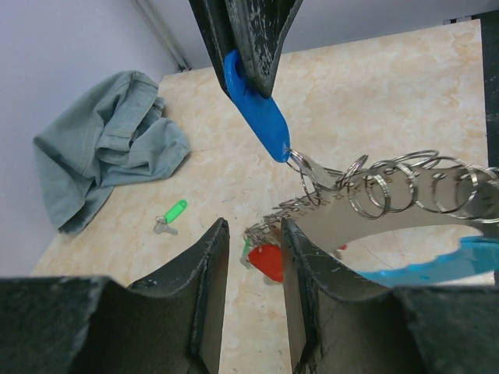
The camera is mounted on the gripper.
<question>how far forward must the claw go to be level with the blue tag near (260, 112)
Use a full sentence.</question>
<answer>Moving straight along its axis, the tool tip reaches the level of the blue tag near (260, 112) after 0.6 cm.</answer>
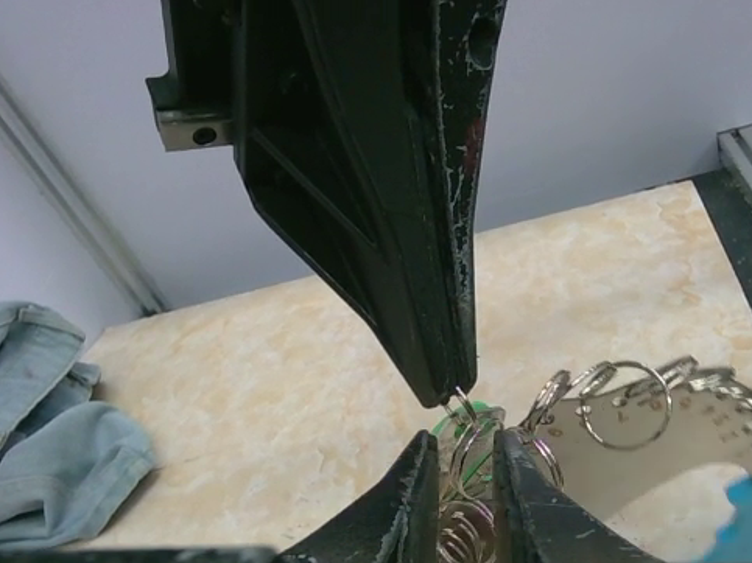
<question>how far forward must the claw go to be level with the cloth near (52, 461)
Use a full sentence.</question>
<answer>Moving straight along its axis, the tool tip reaches the level of the cloth near (52, 461) after 15.6 cm.</answer>
